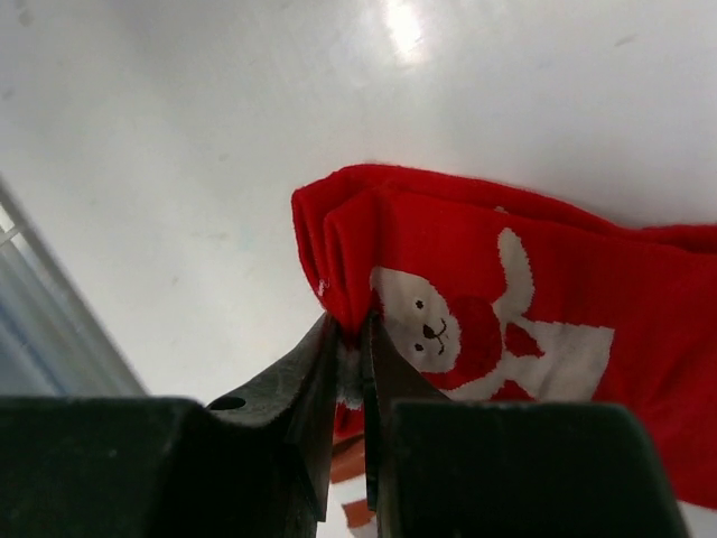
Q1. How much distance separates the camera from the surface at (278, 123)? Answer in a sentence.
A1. In this image, the depth of the surface at (278, 123) is roughly 13.9 cm.

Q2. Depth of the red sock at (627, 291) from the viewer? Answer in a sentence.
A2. The distance from the camera to the red sock at (627, 291) is 10.6 cm.

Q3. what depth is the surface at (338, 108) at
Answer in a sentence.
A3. Relative to the camera, the surface at (338, 108) sits at a depth of 12.8 cm.

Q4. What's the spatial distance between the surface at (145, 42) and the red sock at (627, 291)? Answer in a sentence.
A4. The distance from the surface at (145, 42) to the red sock at (627, 291) is 16.5 cm.

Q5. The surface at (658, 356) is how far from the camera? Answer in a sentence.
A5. The camera depth at the surface at (658, 356) is 10.8 cm.

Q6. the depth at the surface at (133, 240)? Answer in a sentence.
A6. In camera coordinates, the surface at (133, 240) has a depth of 19.6 cm.

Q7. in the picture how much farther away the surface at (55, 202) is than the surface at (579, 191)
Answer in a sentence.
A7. The surface at (55, 202) is more remote from the camera than the surface at (579, 191) by 9.5 cm.

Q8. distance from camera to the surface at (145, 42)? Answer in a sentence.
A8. Seen from the camera, the surface at (145, 42) lies at a depth of 14.6 cm.

